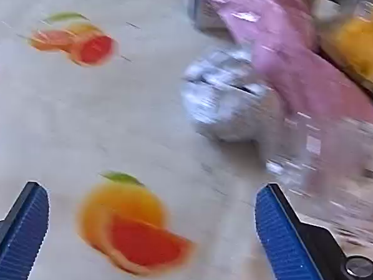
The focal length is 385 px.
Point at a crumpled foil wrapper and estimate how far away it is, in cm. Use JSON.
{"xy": [229, 102], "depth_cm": 22.5}
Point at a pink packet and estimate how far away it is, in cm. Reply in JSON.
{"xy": [282, 49], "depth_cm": 24.9}
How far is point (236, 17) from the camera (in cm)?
27.4
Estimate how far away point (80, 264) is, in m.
0.199
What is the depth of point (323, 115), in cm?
23.7
